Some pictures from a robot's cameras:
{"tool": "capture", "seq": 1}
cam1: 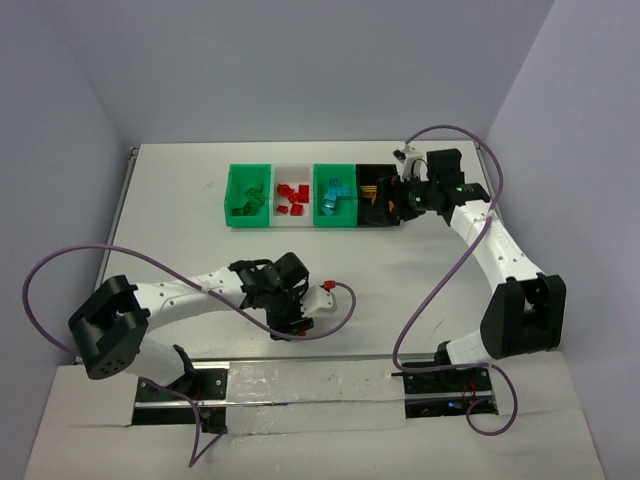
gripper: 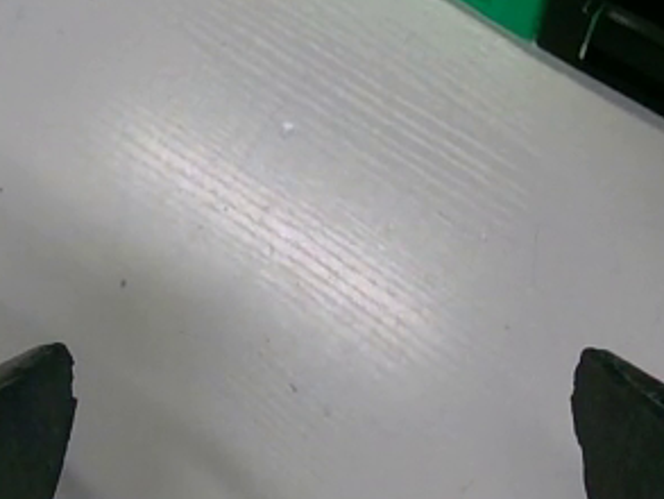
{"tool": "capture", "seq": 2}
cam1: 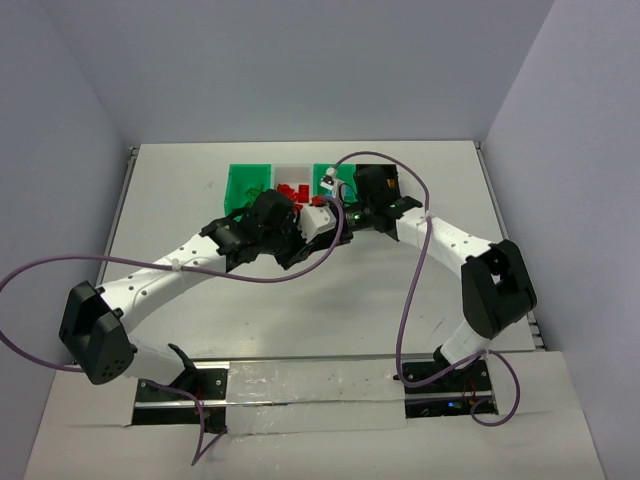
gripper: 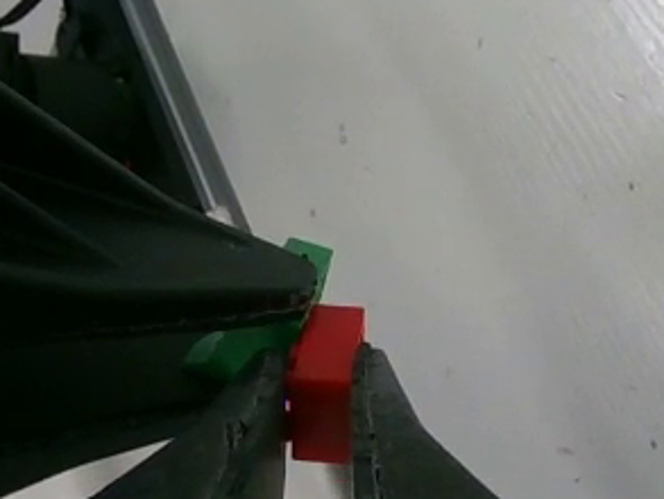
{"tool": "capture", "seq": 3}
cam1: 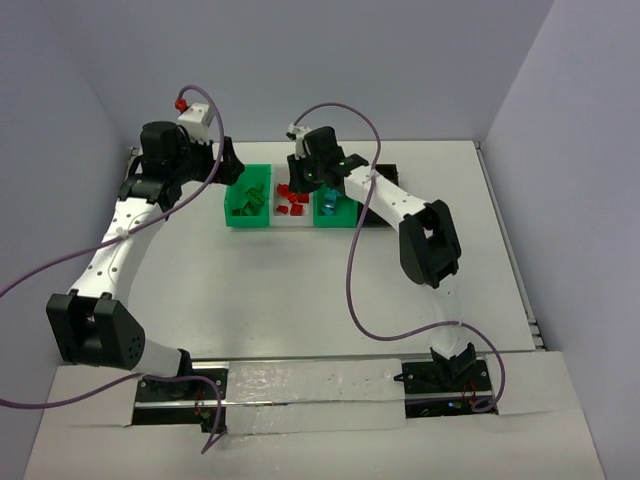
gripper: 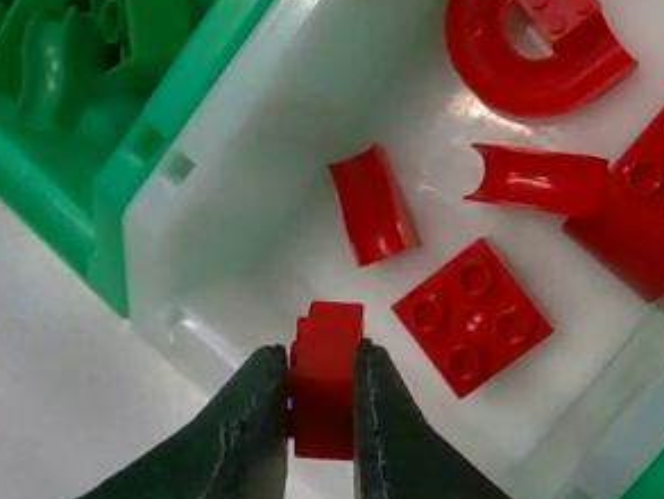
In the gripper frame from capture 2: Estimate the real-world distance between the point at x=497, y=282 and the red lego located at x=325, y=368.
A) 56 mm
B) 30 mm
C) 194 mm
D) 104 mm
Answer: C
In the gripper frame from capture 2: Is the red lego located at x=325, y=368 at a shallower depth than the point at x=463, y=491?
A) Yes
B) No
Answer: B
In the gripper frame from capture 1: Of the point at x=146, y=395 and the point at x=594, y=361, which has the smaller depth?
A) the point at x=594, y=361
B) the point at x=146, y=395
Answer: A
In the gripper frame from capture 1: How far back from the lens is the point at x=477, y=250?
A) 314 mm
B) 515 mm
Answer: A
